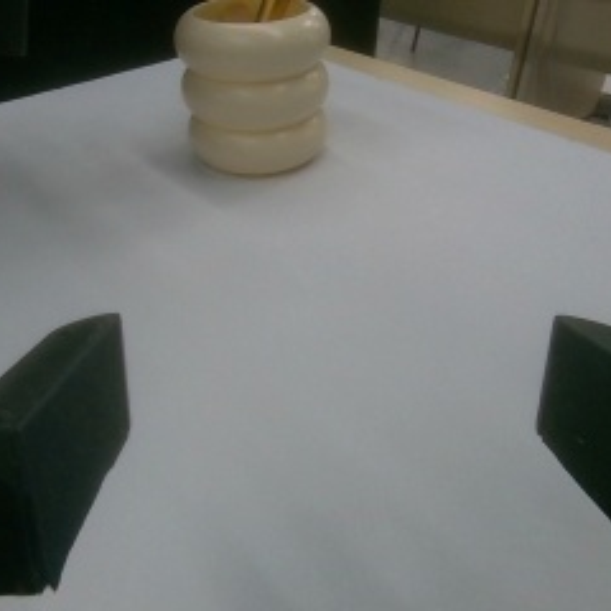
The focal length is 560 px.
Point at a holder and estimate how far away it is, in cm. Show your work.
Location: (253, 87)
Edge pixels: (182, 87), (327, 87)
Size in the image = 327 - 182 = 145 px
Actual size ~ 9.9 cm
Depth = focal length * actual size / size in the image = 560 * 9.9 / 145 = 38.2 cm
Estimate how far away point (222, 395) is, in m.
0.248
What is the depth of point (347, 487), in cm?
21.2
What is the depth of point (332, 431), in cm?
23.1
